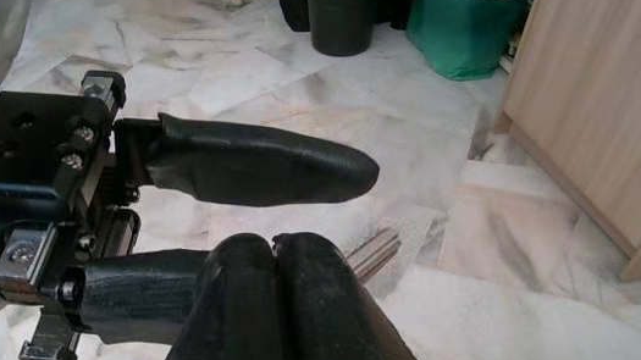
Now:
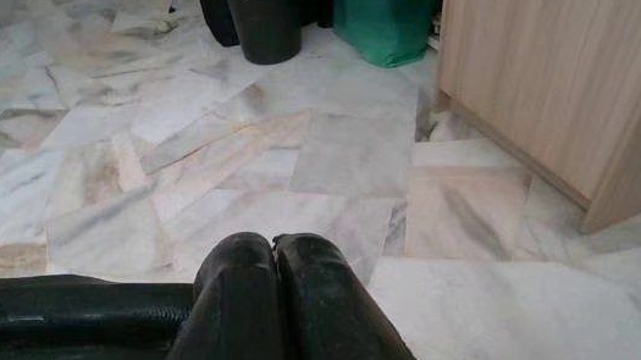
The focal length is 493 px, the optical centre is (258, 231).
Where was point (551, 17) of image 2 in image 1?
[636, 57]
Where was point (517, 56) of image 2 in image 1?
[591, 91]
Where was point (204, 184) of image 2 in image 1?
hidden
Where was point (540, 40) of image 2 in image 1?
[619, 79]
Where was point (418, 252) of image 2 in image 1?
[450, 266]
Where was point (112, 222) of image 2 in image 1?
hidden
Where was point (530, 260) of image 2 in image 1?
[561, 296]
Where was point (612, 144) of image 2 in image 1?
out of view
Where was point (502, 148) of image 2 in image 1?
[554, 180]
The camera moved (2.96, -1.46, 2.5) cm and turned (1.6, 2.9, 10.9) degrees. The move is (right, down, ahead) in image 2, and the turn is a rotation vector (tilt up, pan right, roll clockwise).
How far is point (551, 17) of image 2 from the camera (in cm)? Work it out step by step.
Match in image 1: (636, 57)
Lens distortion: small
With the camera's turn undone = (636, 57) rotated by (-1.6, -2.9, -10.9) degrees = (558, 15)
Shift in x = 558 - 551 = 7 px, too small to triangulate
Depth by eye ≈ 95.3 cm
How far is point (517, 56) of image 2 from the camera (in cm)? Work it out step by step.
Match in image 1: (591, 91)
Lens distortion: small
With the camera's turn undone = (591, 91) rotated by (-1.6, -2.9, -10.9) degrees = (524, 54)
Shift in x = 524 - 517 = 7 px, too small to triangulate
Depth by eye ≈ 106.9 cm
